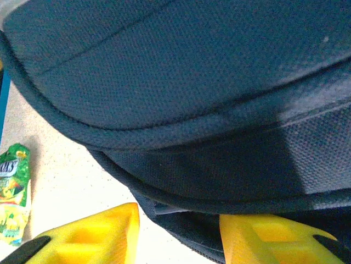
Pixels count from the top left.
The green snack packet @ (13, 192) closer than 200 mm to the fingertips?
No.
